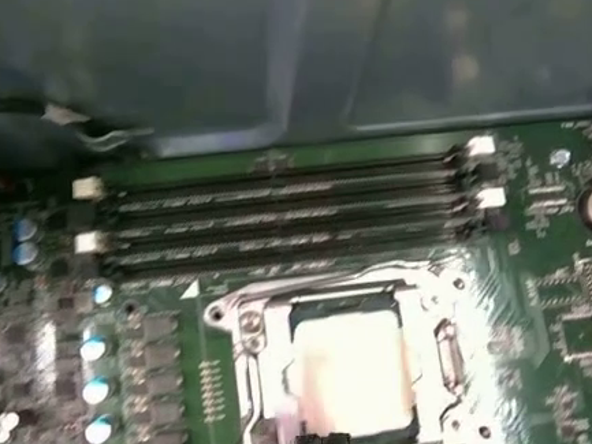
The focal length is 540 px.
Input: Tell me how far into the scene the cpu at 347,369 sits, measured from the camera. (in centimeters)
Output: 20 centimeters
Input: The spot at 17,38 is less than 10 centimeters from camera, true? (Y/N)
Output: N
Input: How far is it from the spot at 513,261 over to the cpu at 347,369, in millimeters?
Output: 81 millimeters
